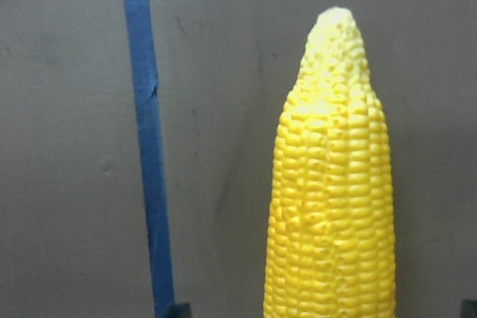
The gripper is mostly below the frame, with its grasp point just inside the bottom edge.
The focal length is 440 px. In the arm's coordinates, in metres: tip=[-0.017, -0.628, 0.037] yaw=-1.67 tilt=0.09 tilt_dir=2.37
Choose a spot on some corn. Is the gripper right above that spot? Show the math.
Corn: pixel (328, 305)
Going straight down, the gripper lands at: (322, 312)
Offset right in the picture ≈ 0.002 m
Offset up in the picture ≈ 0.009 m
Picture right, in the arm's axes = (cos(yaw), sin(yaw)) = (cos(-1.67), sin(-1.67)) = (-0.099, -0.995)
Picture up, in the arm's axes = (-sin(yaw), cos(yaw)) = (0.995, -0.099)
Move = offset right × picture right + offset up × picture up = 0.002 × (-0.099, -0.995) + 0.009 × (0.995, -0.099) = (0.009, -0.003) m
Target = tip + move = (-0.017, -0.628) + (0.009, -0.003) = (-0.008, -0.631) m
Distance to move = √(0.009² + (-0.003)²) = 0.009 m
Lined up (within 0.02 m)? 0.009 < 0.02, so yes
